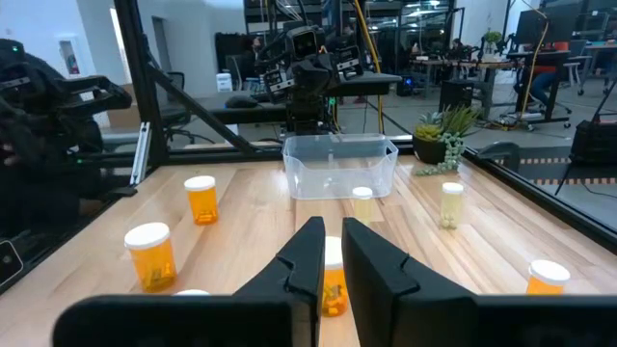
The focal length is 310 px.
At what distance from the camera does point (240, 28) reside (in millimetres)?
4273

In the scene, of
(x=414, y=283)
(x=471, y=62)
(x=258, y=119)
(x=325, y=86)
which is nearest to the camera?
(x=414, y=283)

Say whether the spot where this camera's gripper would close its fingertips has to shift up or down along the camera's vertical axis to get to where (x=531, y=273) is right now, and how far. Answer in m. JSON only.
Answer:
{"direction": "down", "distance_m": 0.065}

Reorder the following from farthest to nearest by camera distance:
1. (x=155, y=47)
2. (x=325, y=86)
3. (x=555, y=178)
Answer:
(x=155, y=47) > (x=555, y=178) > (x=325, y=86)

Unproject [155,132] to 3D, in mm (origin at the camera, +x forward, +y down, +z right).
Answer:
(718, -101, -345)

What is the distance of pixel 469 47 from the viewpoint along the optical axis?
152.58 inches

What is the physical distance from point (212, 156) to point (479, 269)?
59.6 cm

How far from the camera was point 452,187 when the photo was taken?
0.425 meters

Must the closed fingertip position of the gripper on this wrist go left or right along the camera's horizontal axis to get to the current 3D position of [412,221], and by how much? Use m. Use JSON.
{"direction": "right", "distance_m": 0.147}

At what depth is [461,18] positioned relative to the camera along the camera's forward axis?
4.030 metres

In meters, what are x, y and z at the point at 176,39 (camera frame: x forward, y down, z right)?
(4.334, -1.908, -1.793)

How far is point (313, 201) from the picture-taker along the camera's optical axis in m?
0.540

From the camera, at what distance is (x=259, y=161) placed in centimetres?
75.3

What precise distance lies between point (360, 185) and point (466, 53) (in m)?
4.205

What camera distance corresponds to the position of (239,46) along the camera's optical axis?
4.326m

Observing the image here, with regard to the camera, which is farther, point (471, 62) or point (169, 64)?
point (169, 64)

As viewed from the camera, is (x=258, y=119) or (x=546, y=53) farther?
(x=546, y=53)

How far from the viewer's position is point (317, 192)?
1.773ft

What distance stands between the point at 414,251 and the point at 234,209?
0.947 feet

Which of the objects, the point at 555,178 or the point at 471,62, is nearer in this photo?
the point at 555,178

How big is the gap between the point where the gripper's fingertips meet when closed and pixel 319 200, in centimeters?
43.8

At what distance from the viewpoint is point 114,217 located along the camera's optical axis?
0.517m

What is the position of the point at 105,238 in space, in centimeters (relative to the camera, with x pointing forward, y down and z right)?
(45.5, 9.0, -29.3)

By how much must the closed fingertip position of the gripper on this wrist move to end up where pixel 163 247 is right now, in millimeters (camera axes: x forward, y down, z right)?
(233, 59, -166)

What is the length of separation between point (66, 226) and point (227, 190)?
0.857ft

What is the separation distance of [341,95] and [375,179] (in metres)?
0.704

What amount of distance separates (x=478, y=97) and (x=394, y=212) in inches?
167.65
